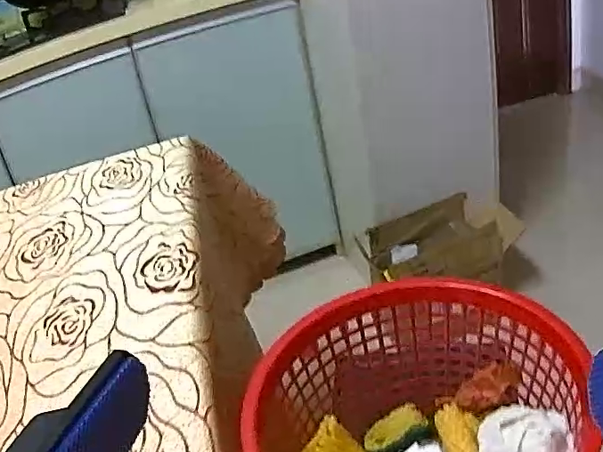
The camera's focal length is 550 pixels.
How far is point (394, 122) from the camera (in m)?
1.090
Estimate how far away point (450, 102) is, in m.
1.122
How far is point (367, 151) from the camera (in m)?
1.099
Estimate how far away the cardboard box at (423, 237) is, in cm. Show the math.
Physical size ≈ 32.6 cm
Edge pixels: (366, 237), (517, 238)
Apparent size = √((517 - 366)² + (238 - 237)²) = 151 px
Depth = focal length × physical size / apparent size = 550 × 32.6 / 151 = 118.7 cm
